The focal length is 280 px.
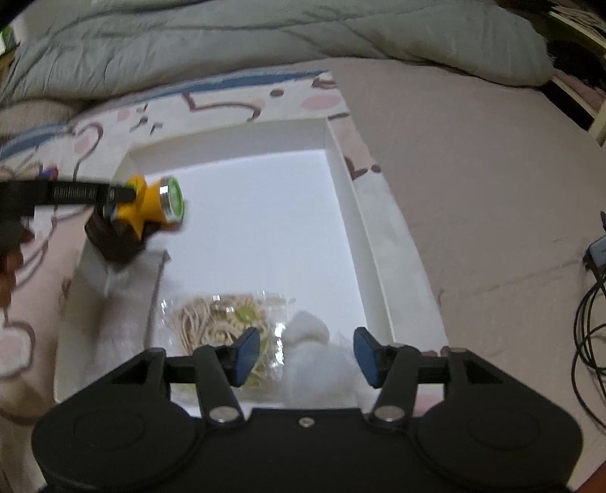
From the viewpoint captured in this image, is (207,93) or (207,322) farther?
(207,93)

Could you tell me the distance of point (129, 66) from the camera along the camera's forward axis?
46.2cm

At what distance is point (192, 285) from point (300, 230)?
0.119m

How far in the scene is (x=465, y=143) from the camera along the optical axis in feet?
1.308

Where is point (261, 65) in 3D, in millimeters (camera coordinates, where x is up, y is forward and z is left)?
(465, 539, 111)

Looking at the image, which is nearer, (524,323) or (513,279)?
(524,323)

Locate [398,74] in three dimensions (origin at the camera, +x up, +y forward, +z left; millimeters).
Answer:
(443, 534, -210)

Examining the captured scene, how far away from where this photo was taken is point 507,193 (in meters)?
0.339

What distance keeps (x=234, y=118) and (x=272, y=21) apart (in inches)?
13.93

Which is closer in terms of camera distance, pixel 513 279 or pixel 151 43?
pixel 513 279

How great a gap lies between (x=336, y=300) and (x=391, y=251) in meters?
0.065

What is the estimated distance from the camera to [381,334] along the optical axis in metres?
0.194

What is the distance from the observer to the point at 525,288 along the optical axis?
260mm

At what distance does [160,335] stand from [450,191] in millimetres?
374

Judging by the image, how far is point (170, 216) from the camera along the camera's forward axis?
0.260 meters

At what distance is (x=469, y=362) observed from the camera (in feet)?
0.250

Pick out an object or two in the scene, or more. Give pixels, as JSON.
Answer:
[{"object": "white wad", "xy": [314, 357]}, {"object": "bagged cord", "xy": [224, 318]}]

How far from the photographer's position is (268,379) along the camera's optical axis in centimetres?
18.8
